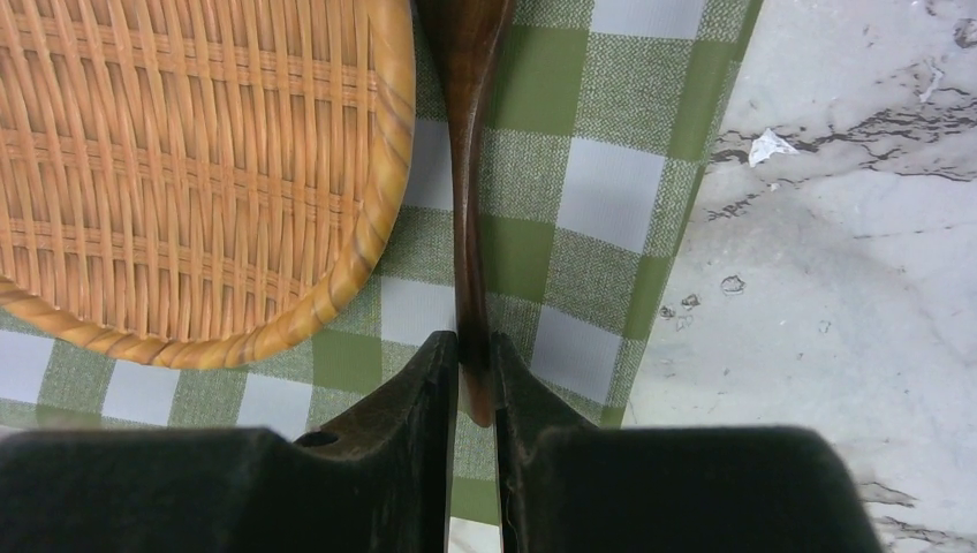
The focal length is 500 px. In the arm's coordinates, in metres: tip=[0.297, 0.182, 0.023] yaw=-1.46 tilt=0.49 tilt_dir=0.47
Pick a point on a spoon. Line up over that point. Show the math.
Spoon: at (466, 25)
Where the gripper would land: (479, 329)
Error right in the image ~ 0.000 m
Error up in the image ~ 0.084 m
Image right, in the arm's axes = (cos(yaw), sin(yaw)) = (cos(-1.46), sin(-1.46)) = (0.111, -0.994)
Image up, in the arm's axes = (-sin(yaw), cos(yaw)) = (0.994, 0.111)
Move = error right * image right + error up * image up = 0.000 * (0.111, -0.994) + 0.084 * (0.994, 0.111) = (0.083, 0.009) m
Goal = tip + move = (0.297, 0.182) + (0.083, 0.009) = (0.380, 0.191) m
Distance to move = sqrt(0.083**2 + 0.009**2) = 0.083 m
Lined up to begin with (within 0.02 m)? 0.083 >= 0.02, so no
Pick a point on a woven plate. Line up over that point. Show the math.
Woven plate: at (209, 115)
Where the gripper would land: (479, 329)
Error right in the image ~ -0.068 m
Error up in the image ~ 0.065 m
Image right, in the arm's axes = (cos(yaw), sin(yaw)) = (cos(-1.46), sin(-1.46)) = (0.111, -0.994)
Image up, in the arm's axes = (-sin(yaw), cos(yaw)) = (0.994, 0.111)
Move = error right * image right + error up * image up = -0.068 * (0.111, -0.994) + 0.065 * (0.994, 0.111) = (0.057, 0.075) m
Goal = tip + move = (0.297, 0.182) + (0.057, 0.075) = (0.354, 0.257) m
Distance to move = sqrt(0.057**2 + 0.075**2) = 0.094 m
Lined up to begin with (within 0.02 m)? 0.094 >= 0.02, so no
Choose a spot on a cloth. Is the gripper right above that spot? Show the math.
Cloth: at (619, 68)
Where the gripper would land: (479, 329)
Error right in the image ~ 0.036 m
Error up in the image ~ 0.076 m
Image right, in the arm's axes = (cos(yaw), sin(yaw)) = (cos(-1.46), sin(-1.46)) = (0.111, -0.994)
Image up, in the arm's axes = (-sin(yaw), cos(yaw)) = (0.994, 0.111)
Move = error right * image right + error up * image up = 0.036 * (0.111, -0.994) + 0.076 * (0.994, 0.111) = (0.080, -0.027) m
Goal = tip + move = (0.297, 0.182) + (0.080, -0.027) = (0.377, 0.155) m
Distance to move = sqrt(0.080**2 + (-0.027)**2) = 0.084 m
Lined up (within 0.02 m)? 0.084 >= 0.02, so no
